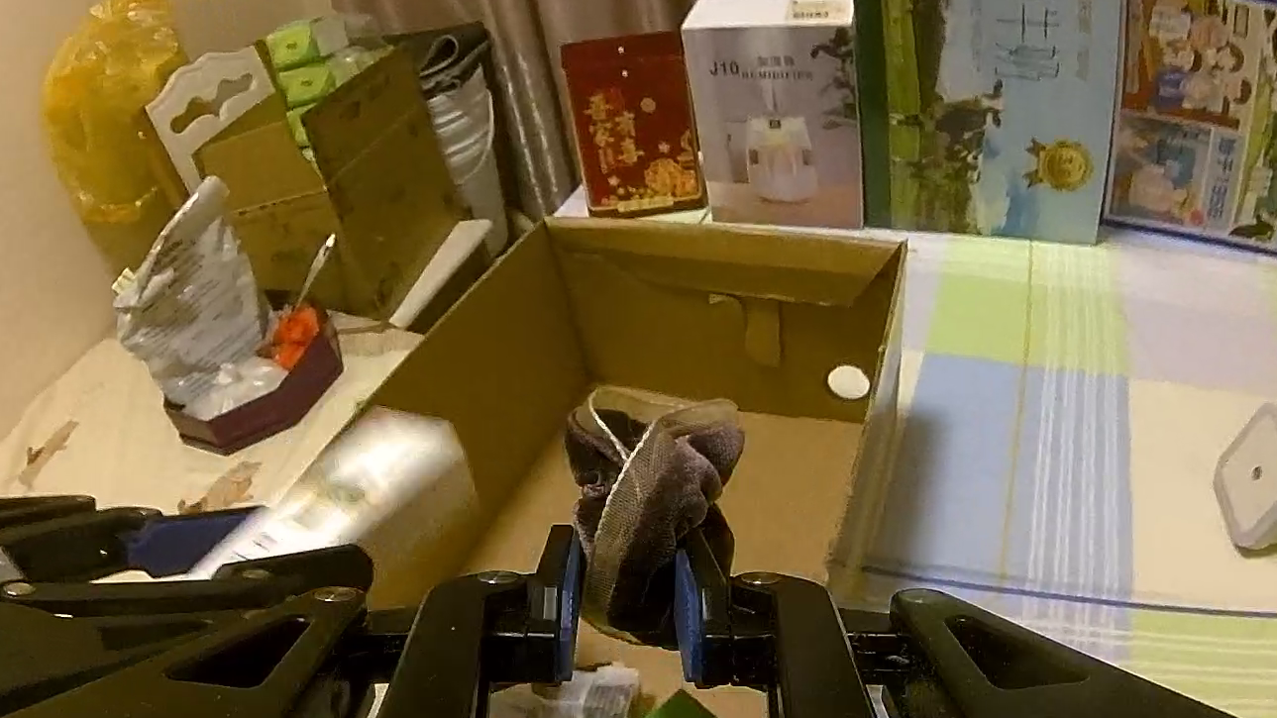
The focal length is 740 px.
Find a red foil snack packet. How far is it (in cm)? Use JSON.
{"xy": [623, 82], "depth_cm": 59.6}
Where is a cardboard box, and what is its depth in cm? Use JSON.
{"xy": [689, 311], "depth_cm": 43.5}
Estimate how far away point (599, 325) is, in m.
0.475
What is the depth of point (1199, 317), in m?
0.437
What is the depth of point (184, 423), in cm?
100.1
